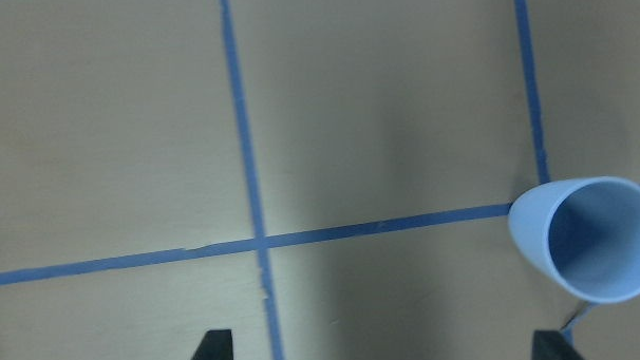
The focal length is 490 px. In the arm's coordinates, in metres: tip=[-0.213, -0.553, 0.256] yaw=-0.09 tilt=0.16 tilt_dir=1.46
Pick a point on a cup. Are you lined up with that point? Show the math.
Cup: at (595, 233)
Where the gripper would land: (358, 249)
Offset right in the image: about 0.185 m
Offset up in the image: about 0.011 m
Image right, in the arm's axes = (cos(yaw), sin(yaw)) = (cos(-0.09), sin(-0.09)) = (0.996, -0.090)
Image up, in the arm's axes = (-sin(yaw), cos(yaw)) = (0.090, 0.996)
Move = offset right * image right + offset up * image up = 0.185 * (0.996, -0.090) + 0.011 * (0.090, 0.996) = (0.185, -0.006) m
Target = tip + move = (-0.213, -0.553) + (0.185, -0.006) = (-0.028, -0.559) m
Distance to move = sqrt(0.185^2 + (-0.006)^2) = 0.185 m
Lined up (within 0.02 m)? 0.185 >= 0.02, so no
